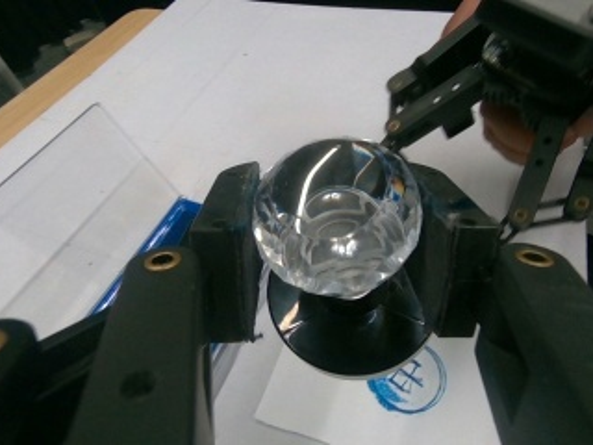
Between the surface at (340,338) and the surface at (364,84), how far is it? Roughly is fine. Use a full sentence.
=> As the crow flies, the surface at (364,84) to the surface at (340,338) is 13 inches.
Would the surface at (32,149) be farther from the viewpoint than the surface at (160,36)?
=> No
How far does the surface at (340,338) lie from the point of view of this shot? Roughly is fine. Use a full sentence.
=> The camera sees the surface at (340,338) at a depth of 4 inches.
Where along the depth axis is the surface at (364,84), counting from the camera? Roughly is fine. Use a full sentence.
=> From the lens, the surface at (364,84) is about 15 inches away.
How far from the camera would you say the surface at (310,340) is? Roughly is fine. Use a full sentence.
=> The surface at (310,340) has a depth from the camera of 4 inches.
